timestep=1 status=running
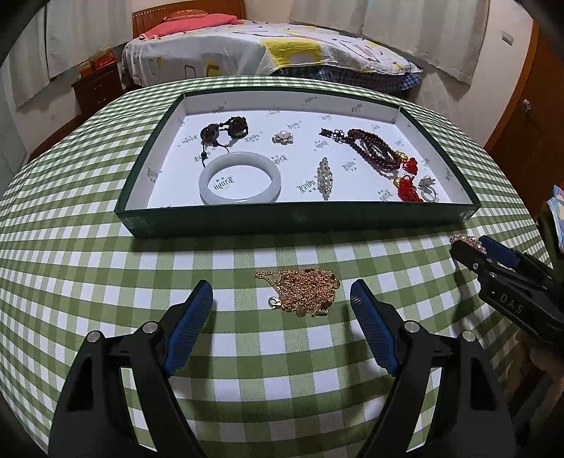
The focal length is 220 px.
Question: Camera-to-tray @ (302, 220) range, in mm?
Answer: 144 mm.

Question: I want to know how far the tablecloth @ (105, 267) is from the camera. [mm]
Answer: 125 mm.

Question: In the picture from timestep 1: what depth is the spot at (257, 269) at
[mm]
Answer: 140 mm.

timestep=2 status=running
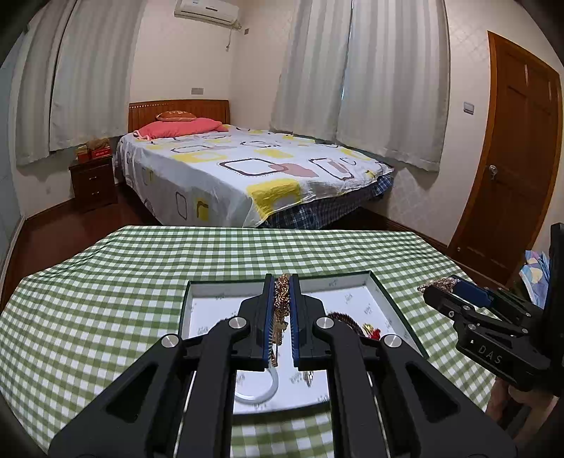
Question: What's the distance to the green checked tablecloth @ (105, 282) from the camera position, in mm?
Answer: 307 mm.

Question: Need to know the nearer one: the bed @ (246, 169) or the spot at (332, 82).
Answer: The bed @ (246, 169).

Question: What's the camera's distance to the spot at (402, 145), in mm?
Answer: 1414 mm.

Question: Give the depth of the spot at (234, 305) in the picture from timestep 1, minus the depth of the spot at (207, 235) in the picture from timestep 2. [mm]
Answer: -408 mm.

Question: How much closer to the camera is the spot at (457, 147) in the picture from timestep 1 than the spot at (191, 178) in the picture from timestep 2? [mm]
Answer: 437 mm.

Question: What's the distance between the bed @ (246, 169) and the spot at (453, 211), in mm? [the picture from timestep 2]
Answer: 1594 mm.

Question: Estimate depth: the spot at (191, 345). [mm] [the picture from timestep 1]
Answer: 80 mm.

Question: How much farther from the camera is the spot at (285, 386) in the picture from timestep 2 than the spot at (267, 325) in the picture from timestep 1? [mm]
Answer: 97 mm.

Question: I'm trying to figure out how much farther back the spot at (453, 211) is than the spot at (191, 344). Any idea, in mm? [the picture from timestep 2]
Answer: 1257 mm.

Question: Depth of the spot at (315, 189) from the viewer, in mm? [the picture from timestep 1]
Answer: 185 mm.

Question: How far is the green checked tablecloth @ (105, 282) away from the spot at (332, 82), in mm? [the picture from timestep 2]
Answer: 1977 mm.

